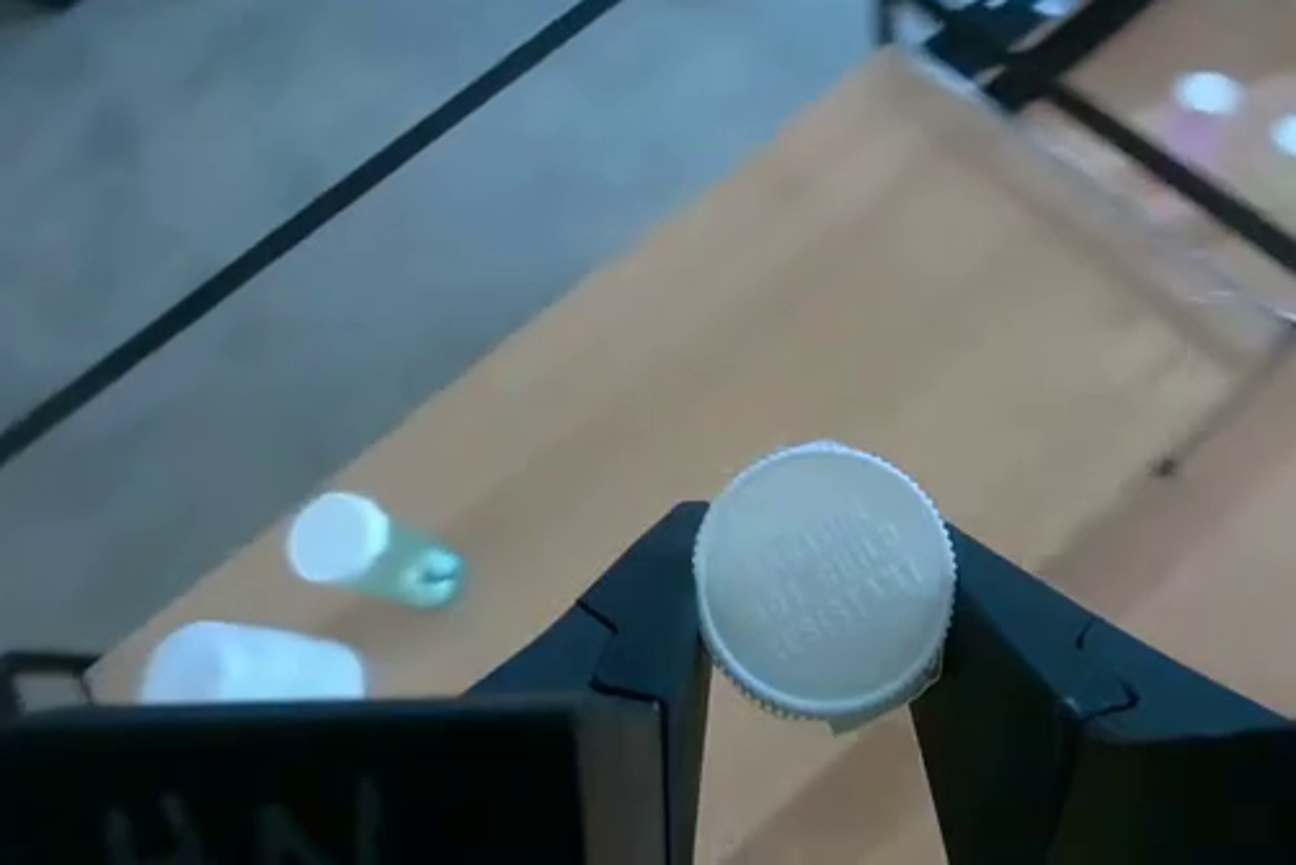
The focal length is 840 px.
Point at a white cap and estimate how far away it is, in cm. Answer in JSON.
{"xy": [822, 546], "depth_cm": 8.5}
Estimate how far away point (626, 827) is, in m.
0.05
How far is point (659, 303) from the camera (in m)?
0.33
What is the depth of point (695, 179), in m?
1.59
